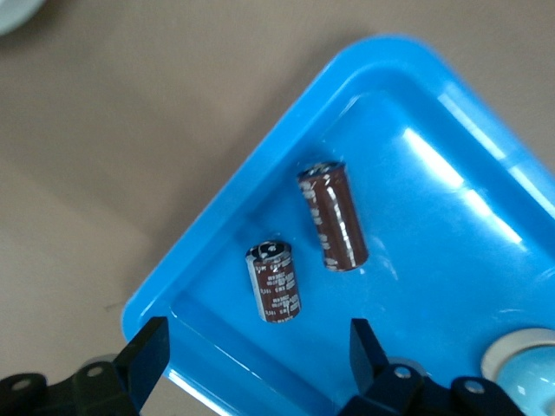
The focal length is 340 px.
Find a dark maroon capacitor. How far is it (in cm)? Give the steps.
Location: (323, 184)
Edges: (318, 163), (347, 270)
Size in the image = √((347 − 318)² + (270 − 163)²) = 111 px
Actual size ≈ 6.4 cm
Depth = focal length × actual size / size in the image = 340 × 6.4 / 111 = 19.6 cm
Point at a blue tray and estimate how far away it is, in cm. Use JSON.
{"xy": [453, 199], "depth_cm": 20.7}
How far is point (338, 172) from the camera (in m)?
0.18
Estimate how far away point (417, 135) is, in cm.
19.6
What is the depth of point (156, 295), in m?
0.21
